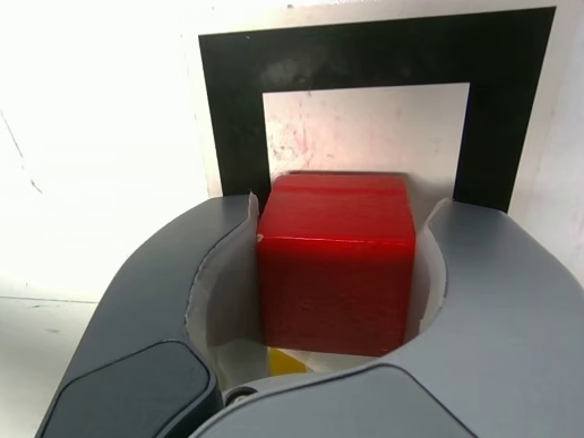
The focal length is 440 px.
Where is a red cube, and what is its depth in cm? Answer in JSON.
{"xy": [335, 240], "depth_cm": 11.0}
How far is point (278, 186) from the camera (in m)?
0.141
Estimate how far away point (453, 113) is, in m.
0.133
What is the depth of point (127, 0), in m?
0.131
